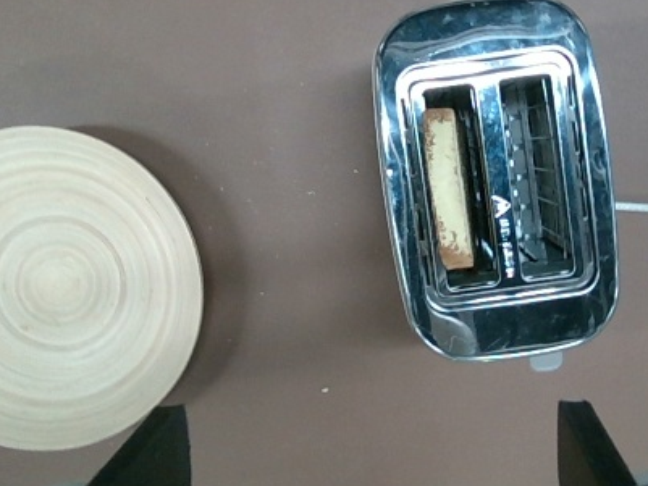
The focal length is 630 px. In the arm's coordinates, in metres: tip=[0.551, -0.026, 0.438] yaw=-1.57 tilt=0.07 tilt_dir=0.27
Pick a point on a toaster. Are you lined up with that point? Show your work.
Toaster: pixel (485, 83)
Where the gripper would land: (403, 254)
Error right in the picture: about 0.056 m
Error up in the picture: about 0.114 m
Picture right, in the arm's axes = (cos(yaw), sin(yaw)) = (cos(-1.57), sin(-1.57)) = (0.001, -1.000)
Picture up, in the arm's axes = (-sin(yaw), cos(yaw)) = (1.000, 0.001)
Move = error right * picture right + error up * picture up = 0.056 * (0.001, -1.000) + 0.114 * (1.000, 0.001) = (0.114, -0.056) m
New position = tip + move = (0.551, -0.026) + (0.114, -0.056) = (0.665, -0.082) m
Length of the move = sqrt(0.114^2 + (-0.056)^2) = 0.127 m
Lined up (within 0.02 m)? 0.127 >= 0.02, so no
